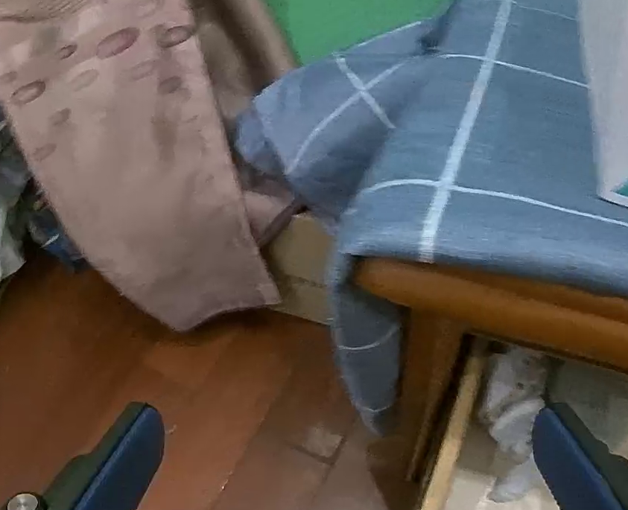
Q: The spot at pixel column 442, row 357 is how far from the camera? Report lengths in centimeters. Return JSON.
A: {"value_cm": 26.1}
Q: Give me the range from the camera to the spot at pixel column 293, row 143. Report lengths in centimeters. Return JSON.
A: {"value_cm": 47.0}
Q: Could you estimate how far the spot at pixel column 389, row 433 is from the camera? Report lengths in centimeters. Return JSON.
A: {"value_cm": 40.1}
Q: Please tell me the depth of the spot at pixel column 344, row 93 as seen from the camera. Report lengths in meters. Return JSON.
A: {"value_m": 0.440}
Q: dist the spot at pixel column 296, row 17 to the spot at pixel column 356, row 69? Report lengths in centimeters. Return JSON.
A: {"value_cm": 18.5}
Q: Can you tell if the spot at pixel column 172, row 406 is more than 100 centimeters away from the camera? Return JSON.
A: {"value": false}
